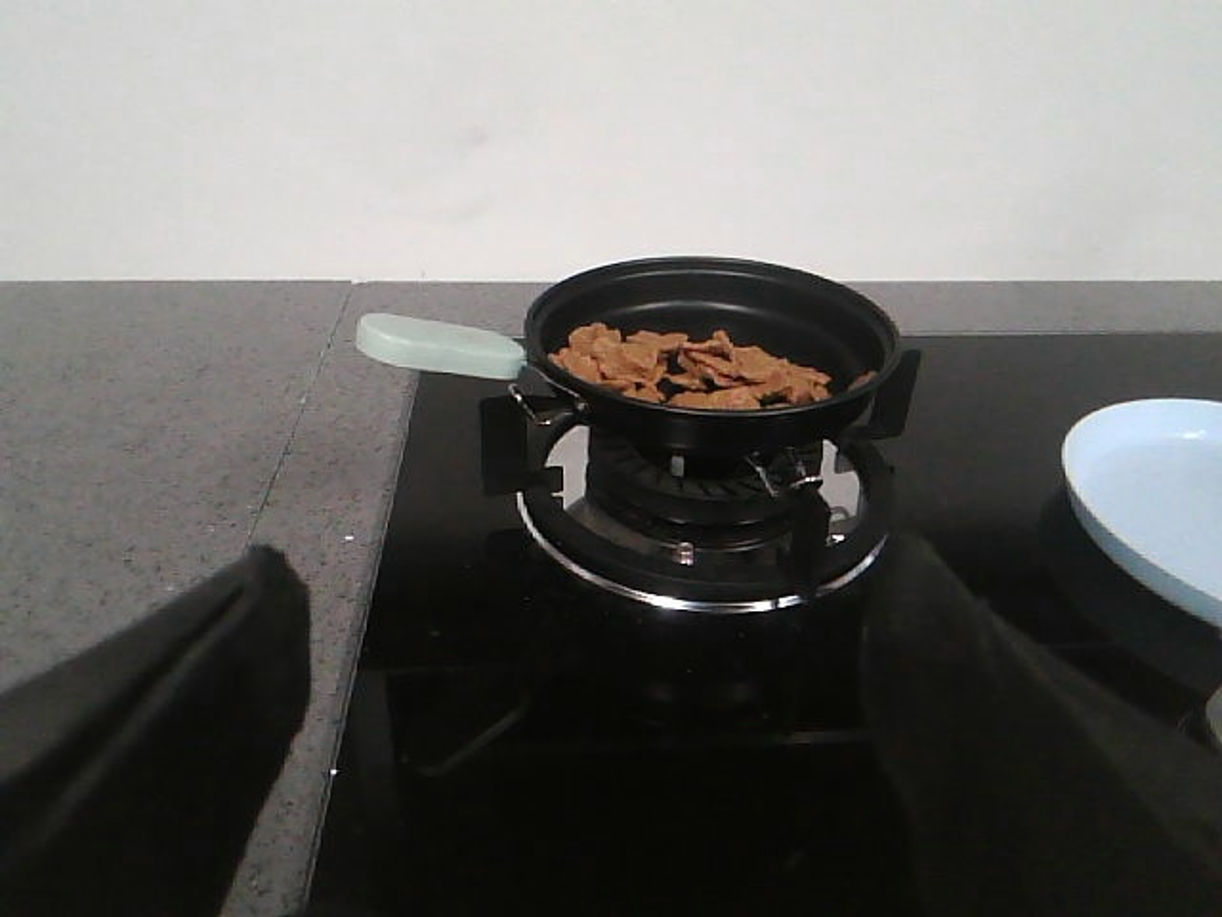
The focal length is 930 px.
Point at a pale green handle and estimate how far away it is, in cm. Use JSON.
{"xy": [405, 342], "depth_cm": 32.8}
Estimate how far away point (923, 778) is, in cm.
9.2
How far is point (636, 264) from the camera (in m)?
0.48
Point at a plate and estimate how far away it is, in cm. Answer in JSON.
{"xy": [1142, 459], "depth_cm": 47.7}
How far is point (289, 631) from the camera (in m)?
0.10
